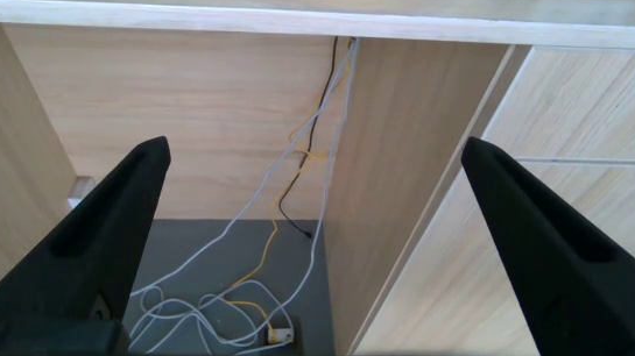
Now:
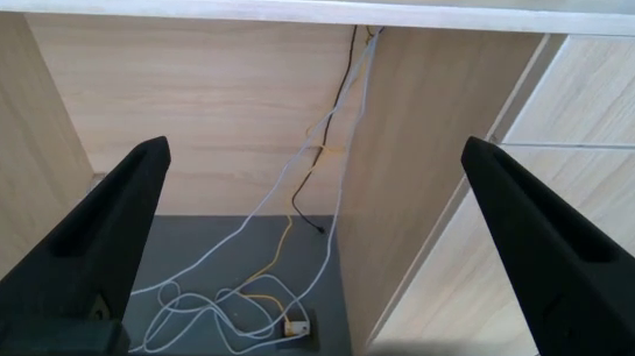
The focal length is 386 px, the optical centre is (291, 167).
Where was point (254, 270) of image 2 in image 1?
[239, 275]
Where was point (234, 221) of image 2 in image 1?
[219, 225]
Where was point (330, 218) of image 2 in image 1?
[315, 223]
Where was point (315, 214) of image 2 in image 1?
[301, 219]
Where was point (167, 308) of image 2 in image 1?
[149, 314]
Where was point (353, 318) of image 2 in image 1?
[338, 326]
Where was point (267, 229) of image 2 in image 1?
[253, 234]
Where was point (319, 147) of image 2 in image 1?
[305, 151]
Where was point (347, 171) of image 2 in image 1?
[334, 176]
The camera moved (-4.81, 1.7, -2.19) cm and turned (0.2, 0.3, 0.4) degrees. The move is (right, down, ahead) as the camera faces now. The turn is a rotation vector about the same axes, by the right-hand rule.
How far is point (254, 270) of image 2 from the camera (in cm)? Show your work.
Same point in image 1: (239, 275)
Lens distortion: small
With the camera's turn undone = (239, 275) rotated by (-0.2, -0.3, -0.4) degrees = (238, 277)
Shift in x = 238 − 254 = -16 px
Pixels from centre = 238 − 291 = -53 px
Depth = (focal length × move right − pixels from centre × move ahead) / shift = (386 × (-4.81) − (-53) × (-2.19)) / (-16) = (-1856.66 − 116.07) / (-16) = -1972.73 / (-16) = 123.3 cm
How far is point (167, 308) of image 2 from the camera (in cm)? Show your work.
Same point in image 1: (149, 314)
Lens distortion: small
With the camera's turn undone = (149, 314) rotated by (-0.2, -0.3, -0.4) degrees = (148, 317)
Shift in x = 148 − 167 = -19 px
Pixels from centre = 148 − 291 = -143 px
Depth = (focal length × move right − pixels from centre × move ahead) / shift = (386 × (-4.81) − (-143) × (-2.19)) / (-19) = (-1856.66 − 313.17) / (-19) = -2169.83 / (-19) = 114.2 cm
